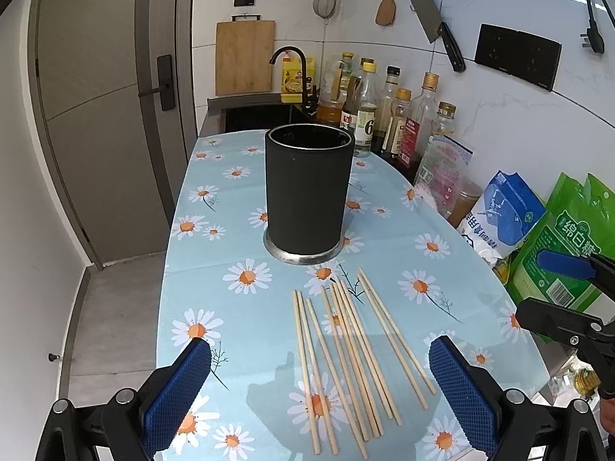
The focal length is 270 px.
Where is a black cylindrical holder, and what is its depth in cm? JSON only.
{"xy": [306, 194], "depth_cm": 29.9}
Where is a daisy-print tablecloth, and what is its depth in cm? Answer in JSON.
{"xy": [216, 278], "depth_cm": 33.6}
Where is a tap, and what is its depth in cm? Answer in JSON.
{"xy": [304, 74], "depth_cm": 92.4}
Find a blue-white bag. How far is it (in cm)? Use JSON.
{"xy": [506, 216], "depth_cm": 33.2}
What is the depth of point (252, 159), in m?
0.597
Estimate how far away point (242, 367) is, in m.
0.256
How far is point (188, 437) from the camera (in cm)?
19.4
